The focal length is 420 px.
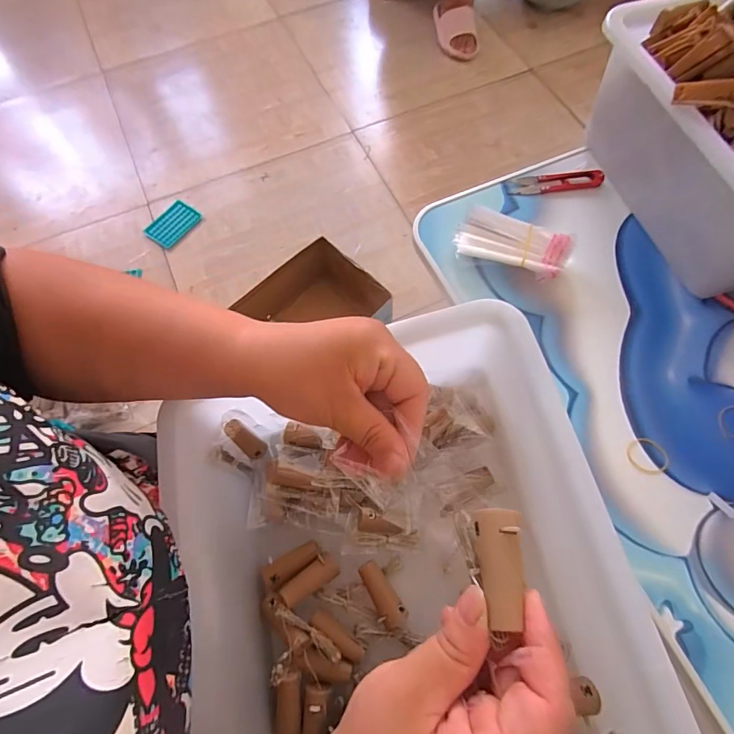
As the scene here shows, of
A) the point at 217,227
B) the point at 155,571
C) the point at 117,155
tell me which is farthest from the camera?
the point at 117,155

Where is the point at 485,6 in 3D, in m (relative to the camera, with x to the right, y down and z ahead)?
(0.456, -1.389, 1.635)

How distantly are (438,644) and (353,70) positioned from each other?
1.59 m

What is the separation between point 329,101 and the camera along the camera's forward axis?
131.0cm

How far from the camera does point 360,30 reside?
1481mm

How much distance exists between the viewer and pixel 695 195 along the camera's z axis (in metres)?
0.42

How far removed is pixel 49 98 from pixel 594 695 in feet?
6.37

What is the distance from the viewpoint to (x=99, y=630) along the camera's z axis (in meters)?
0.20

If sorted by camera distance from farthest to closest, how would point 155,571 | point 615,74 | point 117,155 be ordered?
1. point 117,155
2. point 615,74
3. point 155,571

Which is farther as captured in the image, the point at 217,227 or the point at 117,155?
the point at 117,155

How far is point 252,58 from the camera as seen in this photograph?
136.1cm

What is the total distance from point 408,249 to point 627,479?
2.811ft

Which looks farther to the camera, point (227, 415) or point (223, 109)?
point (223, 109)

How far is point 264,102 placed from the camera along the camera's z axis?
1301mm

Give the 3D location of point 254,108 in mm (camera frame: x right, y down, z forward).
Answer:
(-343, -790, 1298)

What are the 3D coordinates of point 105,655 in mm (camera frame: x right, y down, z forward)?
(-123, 135, 199)

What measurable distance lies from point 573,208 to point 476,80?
1171 millimetres

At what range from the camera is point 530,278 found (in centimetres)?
40.5

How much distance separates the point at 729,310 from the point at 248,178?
1.12 metres

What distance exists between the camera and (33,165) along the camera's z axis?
4.213ft

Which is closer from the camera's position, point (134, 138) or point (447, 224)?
point (447, 224)

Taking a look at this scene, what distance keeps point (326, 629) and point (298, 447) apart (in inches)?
5.84

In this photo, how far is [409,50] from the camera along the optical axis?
4.616 ft
